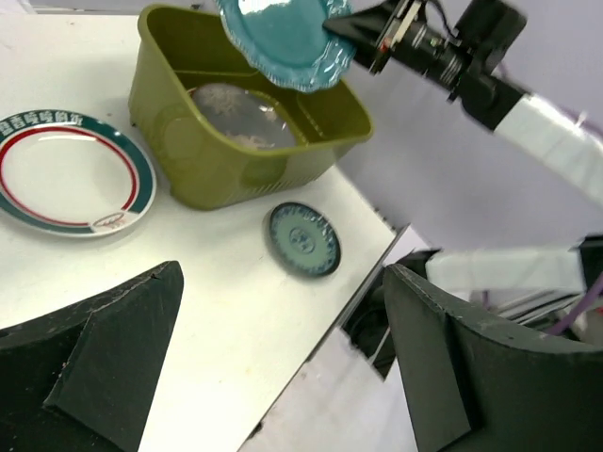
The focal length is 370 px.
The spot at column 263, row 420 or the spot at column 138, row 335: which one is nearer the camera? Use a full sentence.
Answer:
Measured from the camera, the closer of the spot at column 263, row 420 and the spot at column 138, row 335 is the spot at column 138, row 335.
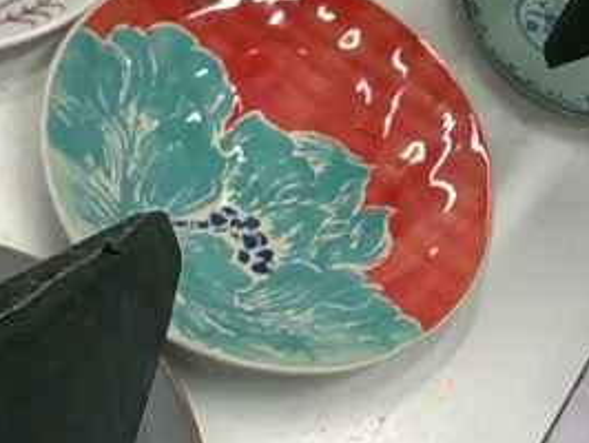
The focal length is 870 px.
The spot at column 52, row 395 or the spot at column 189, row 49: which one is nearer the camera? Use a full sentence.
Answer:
Measured from the camera, the closer of the spot at column 52, row 395 and the spot at column 189, row 49 is the spot at column 52, row 395.
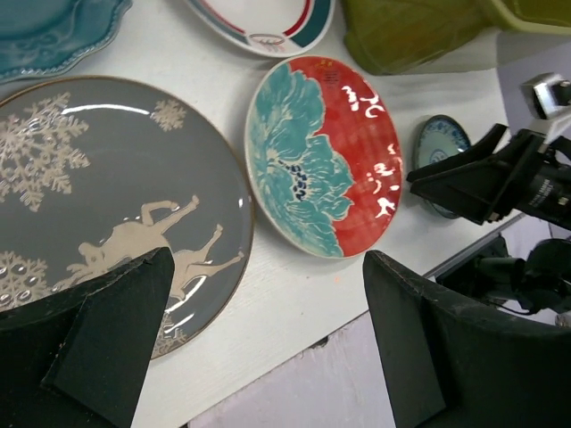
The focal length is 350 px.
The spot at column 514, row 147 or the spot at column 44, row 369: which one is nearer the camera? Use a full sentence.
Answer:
Measured from the camera, the closer of the spot at column 514, row 147 and the spot at column 44, row 369 is the spot at column 44, row 369.
